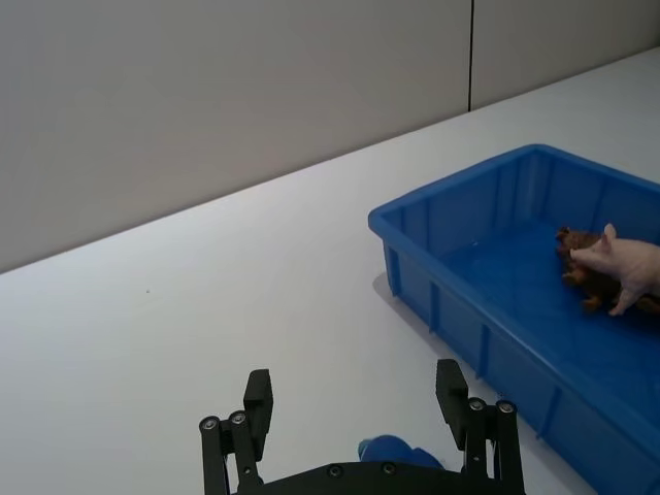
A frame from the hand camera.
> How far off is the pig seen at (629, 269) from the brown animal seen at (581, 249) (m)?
0.046 m
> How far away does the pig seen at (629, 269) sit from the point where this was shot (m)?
0.241 m
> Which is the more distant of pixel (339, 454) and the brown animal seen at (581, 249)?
the brown animal seen at (581, 249)
